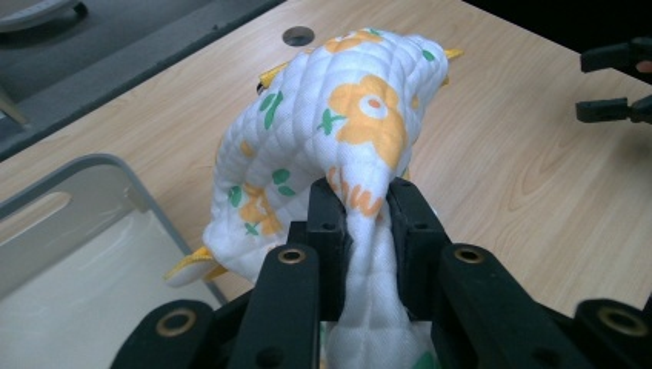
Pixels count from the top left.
The spot at pixel 585,169 has a depth from the camera of 36.8 centimeters.
Relative to the camera, the spot at pixel 360,268 sits at a depth of 7.9 centimeters.
A string stretched from the spot at pixel 585,169 to the spot at pixel 360,268 would measure 40.5 centimeters.
Of the spot at pixel 119,292 and the spot at pixel 552,120, the one sitting further away is the spot at pixel 552,120.
The distance between the lens and the spot at pixel 106,288 is 31.2 centimeters.
The depth at the spot at pixel 88,19 is 144.2 centimeters.
